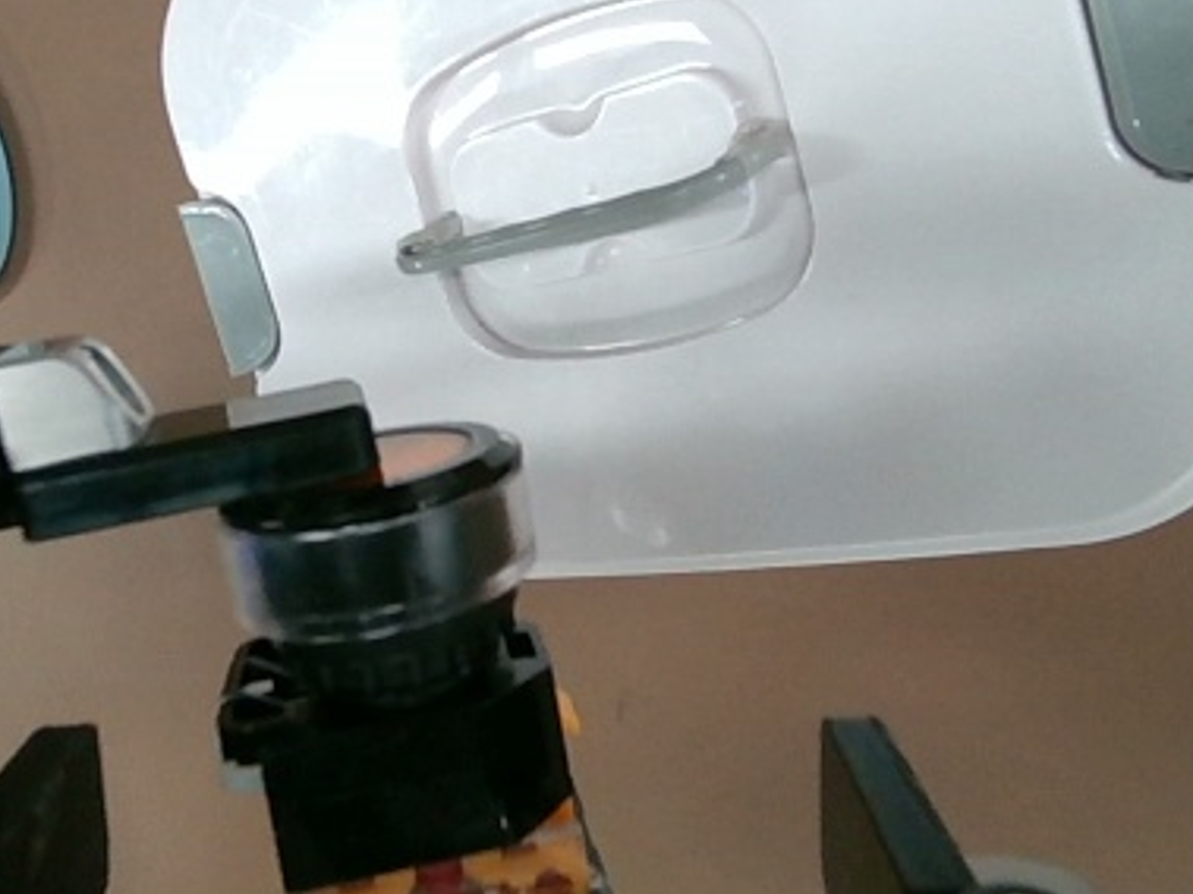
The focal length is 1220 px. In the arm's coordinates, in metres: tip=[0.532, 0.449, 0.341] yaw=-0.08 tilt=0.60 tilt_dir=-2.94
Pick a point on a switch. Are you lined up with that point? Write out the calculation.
Switch: at (410, 628)
Going straight down, the gripper lands at: (892, 361)
Gap right in the picture: about -0.032 m
Gap up in the picture: about -0.008 m
Picture right, in the arm's axes = (cos(yaw), sin(yaw)) = (cos(-0.08), sin(-0.08)) = (0.997, -0.080)
Picture up, in the arm's axes = (-sin(yaw), cos(yaw)) = (0.080, 0.997)
Move = gap right * picture right + gap up * picture up = -0.032 * (0.997, -0.080) + (-0.008) * (0.080, 0.997) = (-0.033, -0.005) m
New position = tip + move = (0.532, 0.449) + (-0.033, -0.005) = (0.499, 0.444) m
Distance to move = sqrt((-0.033)^2 + (-0.005)^2) = 0.033 m
Lined up (within 0.02 m)? 0.033 >= 0.02, so no
